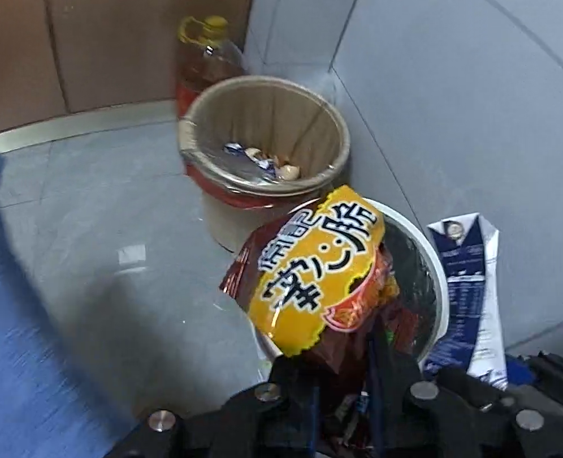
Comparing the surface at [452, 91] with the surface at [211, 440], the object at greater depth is the surface at [452, 91].
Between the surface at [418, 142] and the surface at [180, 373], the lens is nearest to the surface at [418, 142].
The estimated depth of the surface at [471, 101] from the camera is 33.9 cm.
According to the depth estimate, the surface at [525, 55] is 25.0 cm from the camera.
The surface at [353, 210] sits 10.9 cm from the camera.
